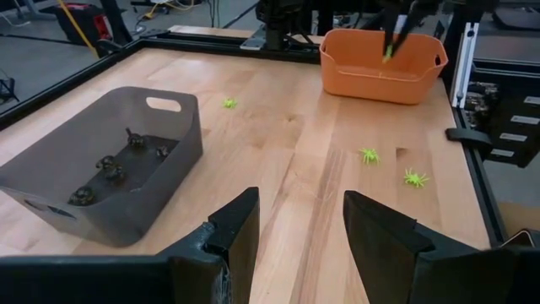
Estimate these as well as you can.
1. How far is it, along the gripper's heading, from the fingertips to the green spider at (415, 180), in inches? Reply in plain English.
The approach-axis offset between the TCP and the green spider at (415, 180) is 8.6 in.
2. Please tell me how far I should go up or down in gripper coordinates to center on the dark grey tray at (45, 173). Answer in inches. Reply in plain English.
The up/down move of the end effector in its own frame that lines it up with the dark grey tray at (45, 173) is 2.8 in down.
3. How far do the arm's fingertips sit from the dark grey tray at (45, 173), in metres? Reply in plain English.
The distance separating the dark grey tray at (45, 173) from the fingertips is 0.335 m.
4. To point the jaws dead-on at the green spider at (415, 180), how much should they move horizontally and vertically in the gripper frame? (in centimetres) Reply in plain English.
The sideways and vertical offset from the gripper's axis to the green spider at (415, 180) is 17.2 cm right and 9.3 cm down.
